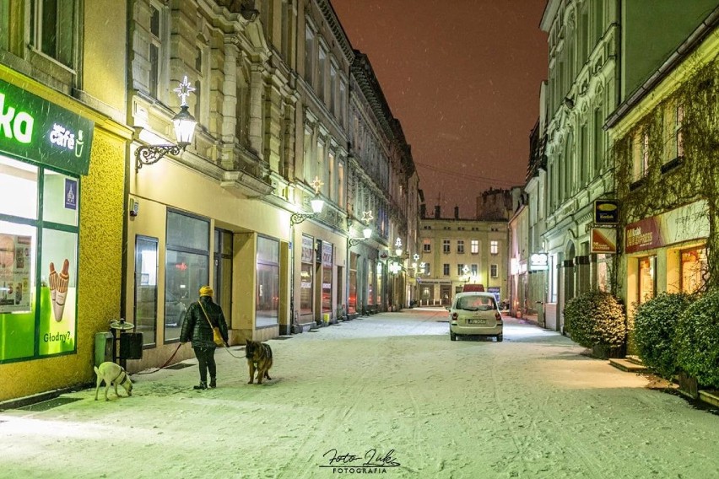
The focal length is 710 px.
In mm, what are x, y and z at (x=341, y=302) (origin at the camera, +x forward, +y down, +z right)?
(34531, 3043, -878)

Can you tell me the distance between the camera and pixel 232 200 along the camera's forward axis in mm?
18906

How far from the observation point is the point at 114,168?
39.9 ft

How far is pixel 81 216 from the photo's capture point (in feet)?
36.0

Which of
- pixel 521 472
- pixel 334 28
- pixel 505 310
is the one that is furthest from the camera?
pixel 505 310

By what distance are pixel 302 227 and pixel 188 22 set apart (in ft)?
38.0

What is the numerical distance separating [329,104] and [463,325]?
44.2ft

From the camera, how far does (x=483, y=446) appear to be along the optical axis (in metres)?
7.50

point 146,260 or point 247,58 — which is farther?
point 247,58

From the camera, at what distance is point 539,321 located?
115 feet

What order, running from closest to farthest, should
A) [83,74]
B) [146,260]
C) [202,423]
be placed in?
[202,423]
[83,74]
[146,260]

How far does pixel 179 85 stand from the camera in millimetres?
15156

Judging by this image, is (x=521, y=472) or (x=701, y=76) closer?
(x=521, y=472)

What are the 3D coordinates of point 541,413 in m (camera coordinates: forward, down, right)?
(9.54, 2.33, 2.43)

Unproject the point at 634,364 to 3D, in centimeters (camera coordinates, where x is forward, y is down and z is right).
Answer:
(1529, 269, 589)

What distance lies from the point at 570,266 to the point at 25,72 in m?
21.5

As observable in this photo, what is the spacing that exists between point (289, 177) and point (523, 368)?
11.9 m

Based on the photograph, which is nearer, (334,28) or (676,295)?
(676,295)

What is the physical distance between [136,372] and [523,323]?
28544 millimetres

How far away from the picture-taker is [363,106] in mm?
41188

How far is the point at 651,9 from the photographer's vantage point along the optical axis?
18734 millimetres

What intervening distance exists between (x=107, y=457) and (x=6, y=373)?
3.30m

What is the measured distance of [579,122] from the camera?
25.3 m
